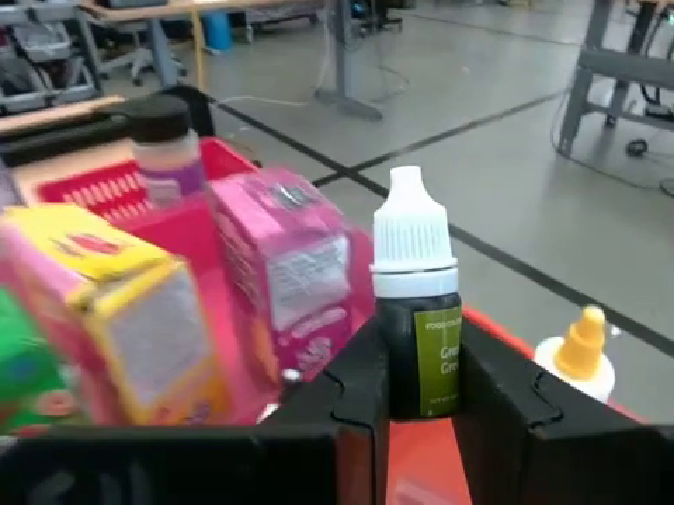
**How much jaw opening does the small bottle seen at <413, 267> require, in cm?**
Roughly 1.6 cm.

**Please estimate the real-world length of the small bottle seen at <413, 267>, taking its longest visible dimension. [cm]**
Roughly 4.9 cm.

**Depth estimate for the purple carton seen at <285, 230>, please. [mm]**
Roughly 177 mm.

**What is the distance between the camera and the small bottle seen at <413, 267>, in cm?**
Roughly 8.3 cm.

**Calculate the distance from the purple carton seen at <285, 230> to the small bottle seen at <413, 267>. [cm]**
Roughly 10.4 cm.

